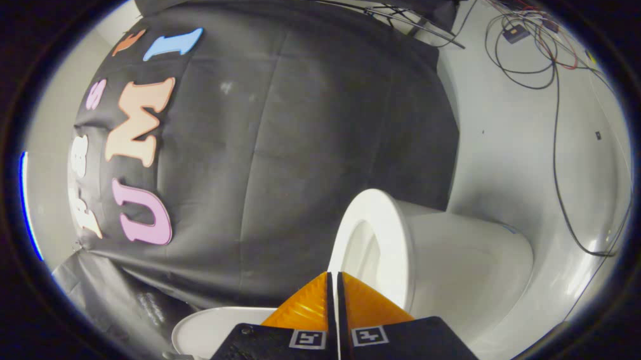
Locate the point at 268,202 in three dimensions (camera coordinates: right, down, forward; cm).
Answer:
(-15.7, 7.6, 59.4)

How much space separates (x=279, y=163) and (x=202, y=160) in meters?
0.264

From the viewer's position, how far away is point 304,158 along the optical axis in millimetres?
565

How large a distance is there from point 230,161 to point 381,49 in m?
0.624

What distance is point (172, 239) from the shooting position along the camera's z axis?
0.636 metres

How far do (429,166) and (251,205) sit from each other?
0.563 m

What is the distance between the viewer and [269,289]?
2.187ft

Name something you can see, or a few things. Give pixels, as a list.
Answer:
- toilet bowl (431,260)

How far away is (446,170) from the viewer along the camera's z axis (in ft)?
1.867

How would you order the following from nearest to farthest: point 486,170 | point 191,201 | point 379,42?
point 486,170 → point 379,42 → point 191,201

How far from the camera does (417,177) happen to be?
0.573 meters

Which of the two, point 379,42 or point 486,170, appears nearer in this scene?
point 486,170

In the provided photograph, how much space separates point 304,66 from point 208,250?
2.586 feet

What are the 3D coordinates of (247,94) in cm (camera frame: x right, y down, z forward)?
(-21.9, -29.0, 52.8)

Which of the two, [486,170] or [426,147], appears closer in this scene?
[486,170]

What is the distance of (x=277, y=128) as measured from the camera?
548mm

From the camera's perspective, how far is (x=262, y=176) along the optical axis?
577 millimetres

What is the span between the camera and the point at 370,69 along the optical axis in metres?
0.514
